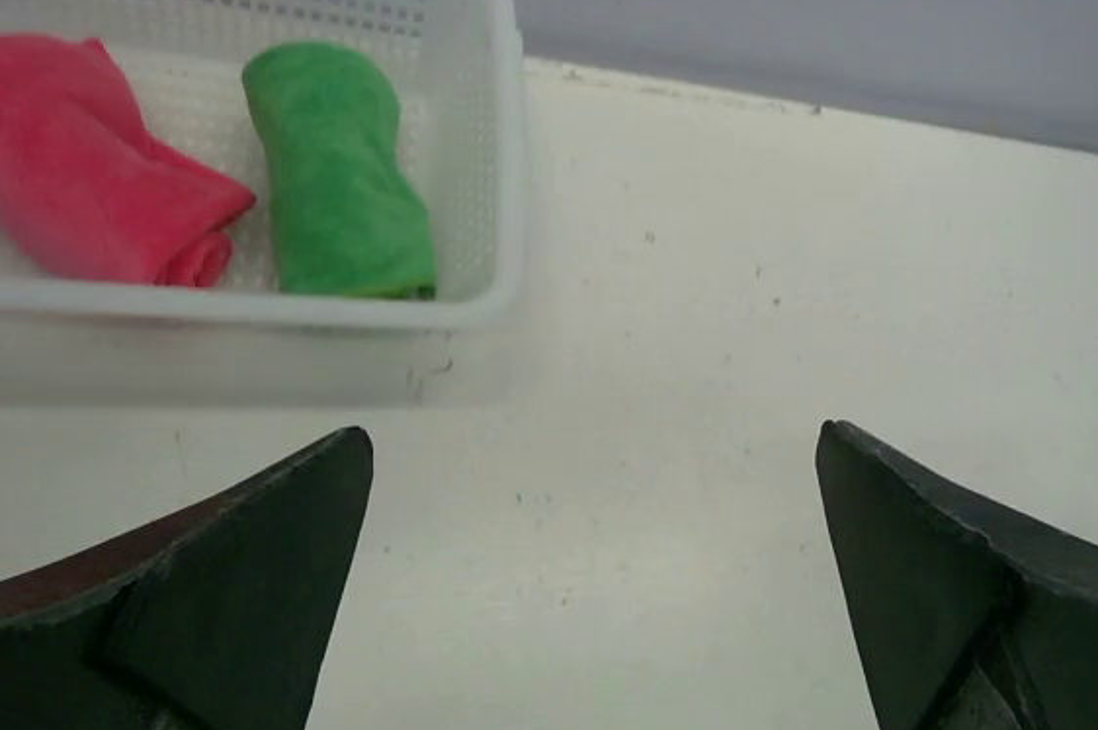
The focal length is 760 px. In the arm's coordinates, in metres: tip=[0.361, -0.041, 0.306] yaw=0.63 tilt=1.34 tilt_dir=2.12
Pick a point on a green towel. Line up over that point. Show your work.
Green towel: pixel (348, 223)
Going straight down, the gripper lands at: (429, 604)
Error right in the picture ≈ -0.070 m
Error up in the picture ≈ 0.175 m
Picture right, in the arm's axes = (cos(yaw), sin(yaw)) = (cos(0.63), sin(0.63)) = (0.808, 0.589)
Picture up, in the arm's axes = (-sin(yaw), cos(yaw)) = (-0.589, 0.808)
Move = error right × picture right + error up × picture up = -0.070 × (0.808, 0.589) + 0.175 × (-0.589, 0.808) = (-0.160, 0.100) m
Target = tip + move = (0.361, -0.041) + (-0.160, 0.100) = (0.201, 0.059) m
Length of the move = √((-0.160)² + 0.100²) = 0.189 m
Already lined up (within 0.02 m)? 0.189 ≥ 0.02, so no
